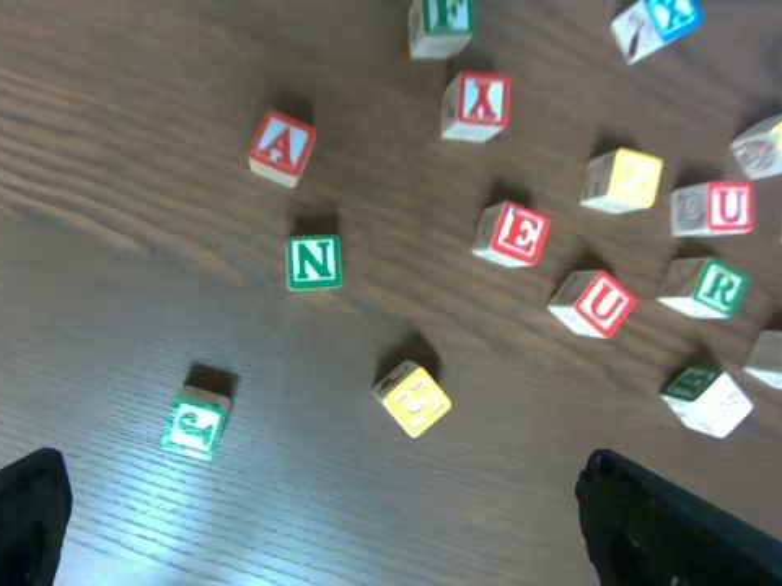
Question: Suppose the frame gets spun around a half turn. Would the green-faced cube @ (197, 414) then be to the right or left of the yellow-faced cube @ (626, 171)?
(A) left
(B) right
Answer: B

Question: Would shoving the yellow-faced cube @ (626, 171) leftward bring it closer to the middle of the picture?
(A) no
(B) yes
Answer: B

